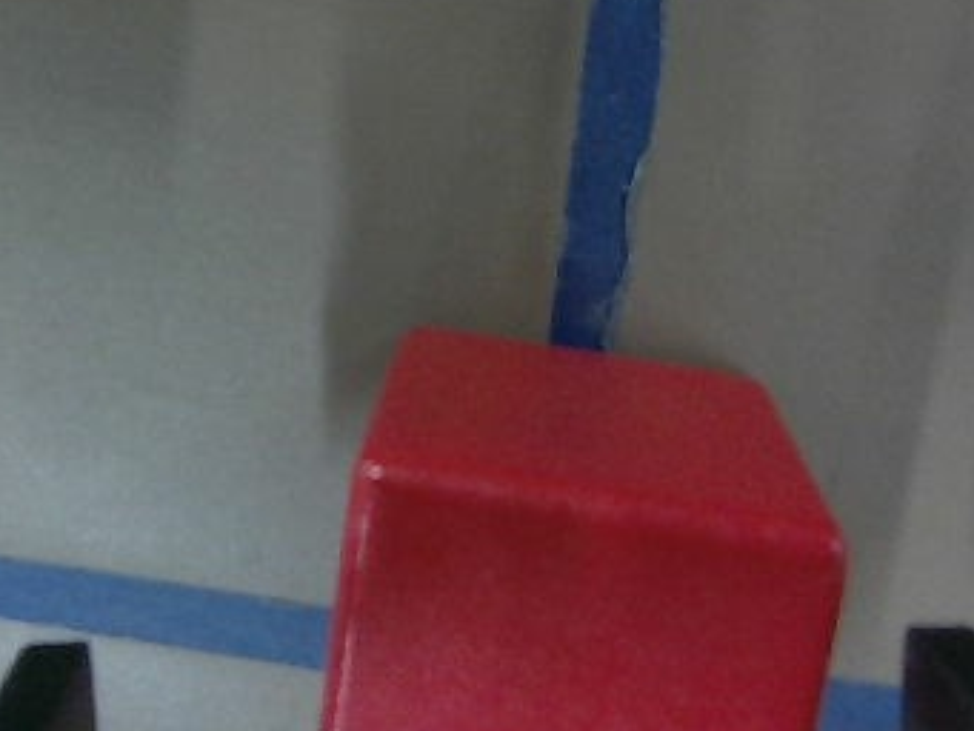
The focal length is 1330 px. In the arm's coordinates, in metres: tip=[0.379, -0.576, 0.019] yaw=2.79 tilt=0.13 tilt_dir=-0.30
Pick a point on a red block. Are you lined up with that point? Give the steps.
Red block: at (592, 558)
Going straight down, the gripper lands at: (489, 663)
Gap right in the picture ≈ 0.013 m
Gap up in the picture ≈ 0.024 m
Picture right, in the arm's axes = (cos(yaw), sin(yaw)) = (cos(2.79), sin(2.79)) = (-0.939, 0.344)
Picture up, in the arm's axes = (-sin(yaw), cos(yaw)) = (-0.344, -0.939)
Move = gap right × picture right + gap up × picture up = 0.013 × (-0.939, 0.344) + 0.024 × (-0.344, -0.939) = (-0.020, -0.018) m
New position = tip + move = (0.379, -0.576) + (-0.020, -0.018) = (0.359, -0.594) m
Length of the move = √((-0.020)² + (-0.018)²) = 0.027 m
Lined up (within 0.02 m)? 0.027 ≥ 0.02, so no
